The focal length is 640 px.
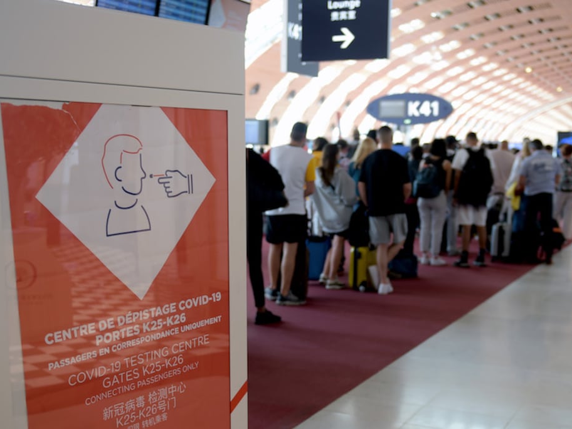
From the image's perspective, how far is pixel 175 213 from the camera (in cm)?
203

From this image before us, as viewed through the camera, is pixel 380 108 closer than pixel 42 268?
No

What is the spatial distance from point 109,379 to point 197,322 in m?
0.35

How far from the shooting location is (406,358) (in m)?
4.66

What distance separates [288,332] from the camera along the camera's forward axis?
5.32m

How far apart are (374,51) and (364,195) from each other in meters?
1.58

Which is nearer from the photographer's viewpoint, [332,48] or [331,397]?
[331,397]

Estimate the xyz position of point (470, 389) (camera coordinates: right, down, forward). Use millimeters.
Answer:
(1166, 1107, 4022)

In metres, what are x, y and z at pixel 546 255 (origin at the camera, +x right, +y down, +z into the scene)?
(3.70, 0.58, 8.98)

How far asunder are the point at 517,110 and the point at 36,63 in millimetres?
79621

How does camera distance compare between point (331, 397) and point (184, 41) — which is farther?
point (331, 397)

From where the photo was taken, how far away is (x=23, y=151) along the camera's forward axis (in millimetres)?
1663

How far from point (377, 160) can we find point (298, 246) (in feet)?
4.11

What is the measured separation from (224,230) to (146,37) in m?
0.67

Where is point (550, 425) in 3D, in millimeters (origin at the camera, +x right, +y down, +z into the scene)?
(1453, 1157, 3464)

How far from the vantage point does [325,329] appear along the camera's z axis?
17.8ft

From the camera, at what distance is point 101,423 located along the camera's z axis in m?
1.90

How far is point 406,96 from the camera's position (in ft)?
33.6

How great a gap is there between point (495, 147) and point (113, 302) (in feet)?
32.9

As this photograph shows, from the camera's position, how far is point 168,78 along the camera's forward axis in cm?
197

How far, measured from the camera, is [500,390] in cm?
400

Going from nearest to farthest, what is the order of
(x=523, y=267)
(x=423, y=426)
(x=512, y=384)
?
1. (x=423, y=426)
2. (x=512, y=384)
3. (x=523, y=267)

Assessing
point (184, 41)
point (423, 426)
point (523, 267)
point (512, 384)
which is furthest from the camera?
point (523, 267)
